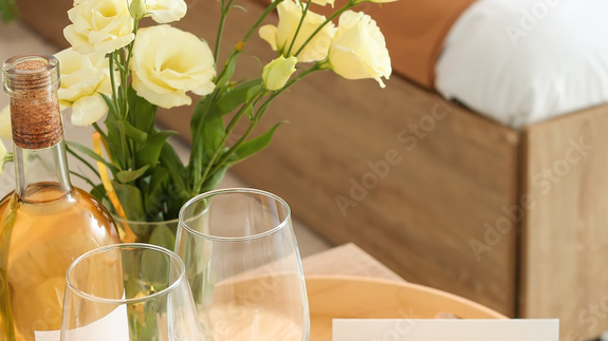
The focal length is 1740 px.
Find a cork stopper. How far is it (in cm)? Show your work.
Pixel: (34, 100)
Edges: (28, 55), (39, 149)
Size in pixels = √((39 - 28)² + (149 - 55)²) = 95 px
Actual size ≈ 5.3 cm
Depth = focal length × actual size / size in pixels = 1740 × 5.3 / 95 = 97.1 cm
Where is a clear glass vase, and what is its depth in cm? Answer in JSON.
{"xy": [149, 332], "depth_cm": 93.1}
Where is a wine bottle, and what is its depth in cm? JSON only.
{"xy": [36, 308], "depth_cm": 106.1}
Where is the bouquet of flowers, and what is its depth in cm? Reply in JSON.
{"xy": [181, 62], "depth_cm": 104.6}
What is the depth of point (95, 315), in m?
0.91
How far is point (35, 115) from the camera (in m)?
0.98
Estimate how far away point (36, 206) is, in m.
1.04
